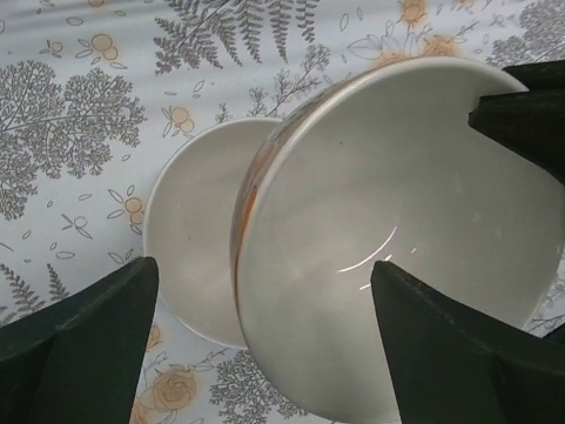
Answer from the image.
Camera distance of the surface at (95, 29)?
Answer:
approx. 26.2 cm
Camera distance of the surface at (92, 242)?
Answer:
approx. 26.7 cm
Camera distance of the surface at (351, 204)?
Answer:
approx. 17.7 cm
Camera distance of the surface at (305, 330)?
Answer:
approx. 15.6 cm
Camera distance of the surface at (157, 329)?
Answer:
approx. 28.2 cm
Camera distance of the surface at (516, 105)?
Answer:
approx. 13.4 cm
